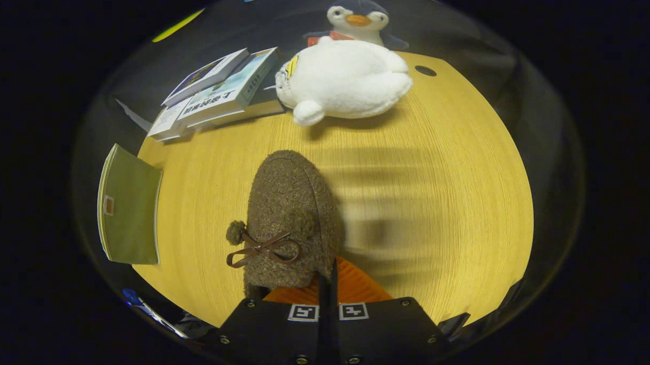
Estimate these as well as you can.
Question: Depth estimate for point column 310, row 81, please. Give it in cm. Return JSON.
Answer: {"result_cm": 17.6}

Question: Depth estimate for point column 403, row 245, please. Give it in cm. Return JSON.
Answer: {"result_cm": 17.9}

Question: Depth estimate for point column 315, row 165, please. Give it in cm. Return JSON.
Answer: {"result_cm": 23.5}

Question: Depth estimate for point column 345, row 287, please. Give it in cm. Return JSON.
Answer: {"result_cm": 8.6}

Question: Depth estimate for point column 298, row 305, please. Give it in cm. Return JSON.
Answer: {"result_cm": 6.4}

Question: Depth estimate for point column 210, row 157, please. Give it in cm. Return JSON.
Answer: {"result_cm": 27.7}

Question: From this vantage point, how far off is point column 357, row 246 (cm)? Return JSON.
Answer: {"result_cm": 18.8}

